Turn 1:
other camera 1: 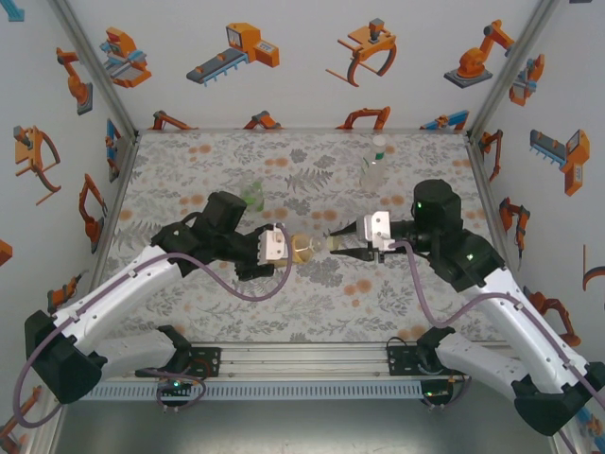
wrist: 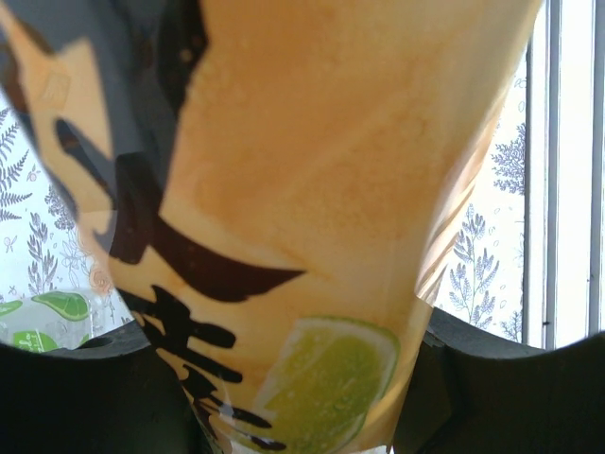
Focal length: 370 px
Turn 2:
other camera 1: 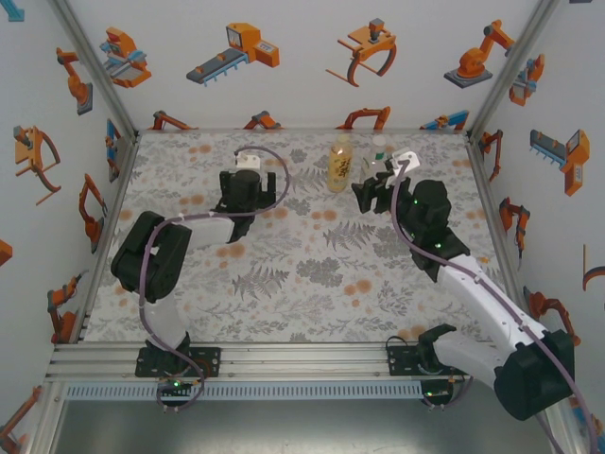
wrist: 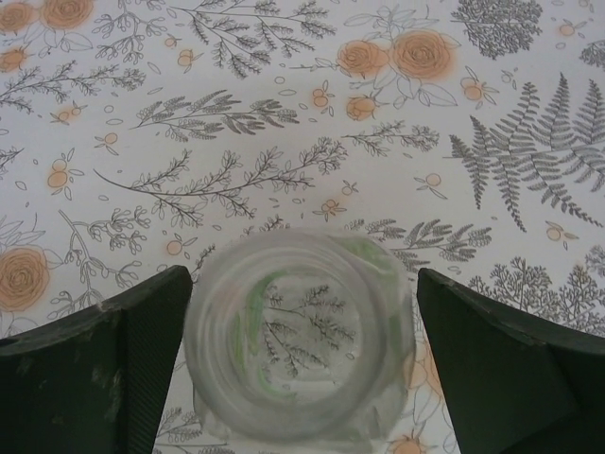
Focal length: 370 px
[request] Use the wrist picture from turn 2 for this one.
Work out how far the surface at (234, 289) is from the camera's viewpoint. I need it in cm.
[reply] 20.5 cm
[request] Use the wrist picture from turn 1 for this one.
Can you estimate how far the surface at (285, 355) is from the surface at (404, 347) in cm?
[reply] 2.3 cm
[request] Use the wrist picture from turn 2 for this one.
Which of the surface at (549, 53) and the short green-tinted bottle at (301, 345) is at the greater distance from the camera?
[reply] the surface at (549, 53)
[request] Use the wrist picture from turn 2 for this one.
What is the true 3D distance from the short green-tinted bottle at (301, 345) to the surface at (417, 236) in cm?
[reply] 9.0 cm
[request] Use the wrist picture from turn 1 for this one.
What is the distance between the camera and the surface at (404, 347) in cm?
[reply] 7.1 cm
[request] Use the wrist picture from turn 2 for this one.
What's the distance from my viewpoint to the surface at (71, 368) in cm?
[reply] 7.4 cm
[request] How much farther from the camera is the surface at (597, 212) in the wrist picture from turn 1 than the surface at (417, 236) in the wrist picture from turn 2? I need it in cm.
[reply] 5.9 cm
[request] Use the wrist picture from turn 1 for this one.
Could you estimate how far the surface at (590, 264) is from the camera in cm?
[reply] 27.5 cm
